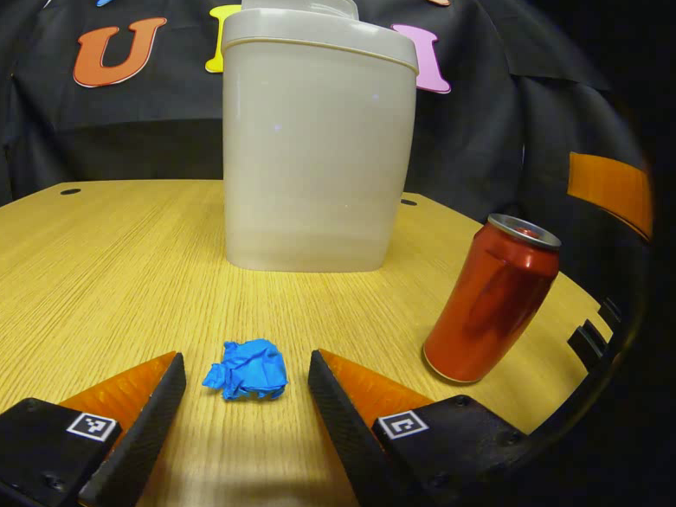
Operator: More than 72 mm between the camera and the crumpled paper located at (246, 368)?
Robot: yes
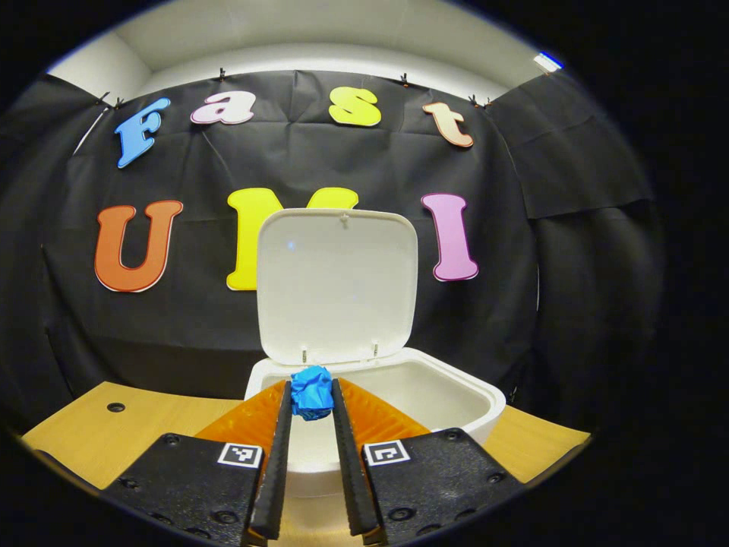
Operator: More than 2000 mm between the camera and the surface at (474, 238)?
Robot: no
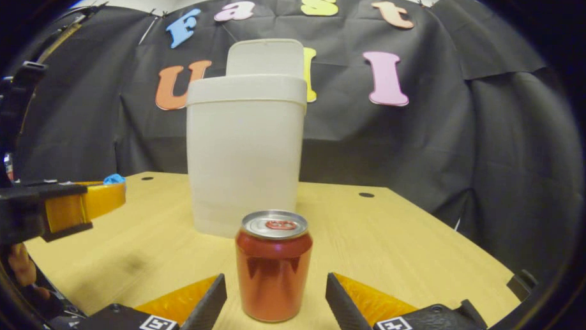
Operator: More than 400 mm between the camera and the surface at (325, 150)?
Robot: yes
